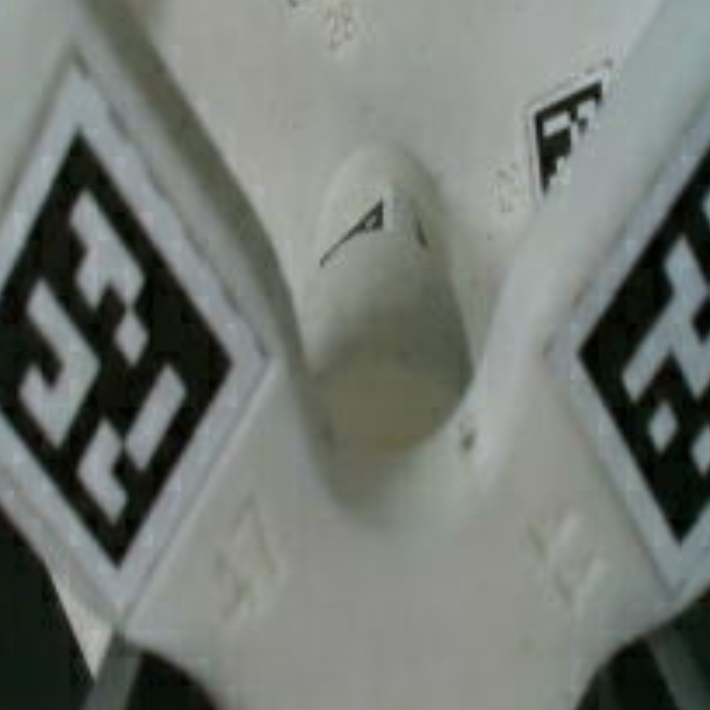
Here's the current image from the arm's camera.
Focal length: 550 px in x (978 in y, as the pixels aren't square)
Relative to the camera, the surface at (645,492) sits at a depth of 0.064 metres.
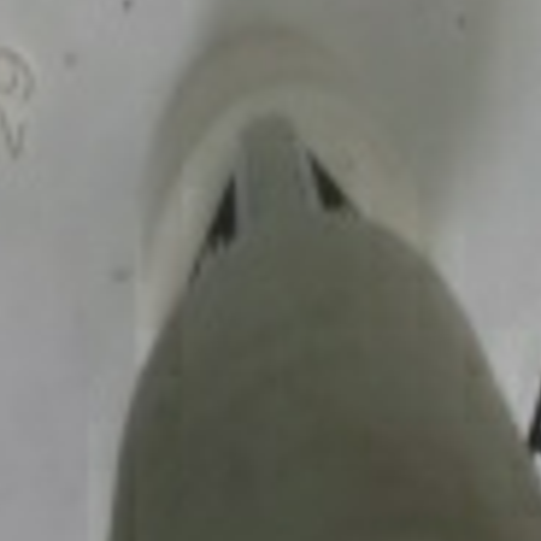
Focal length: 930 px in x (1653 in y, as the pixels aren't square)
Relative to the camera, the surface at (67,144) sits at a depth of 0.146 metres.
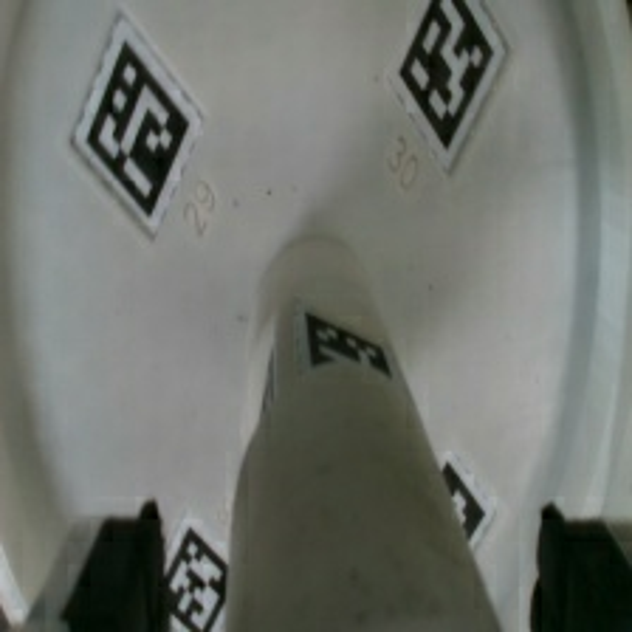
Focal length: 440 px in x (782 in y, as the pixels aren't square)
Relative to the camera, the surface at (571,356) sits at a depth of 0.153 metres.
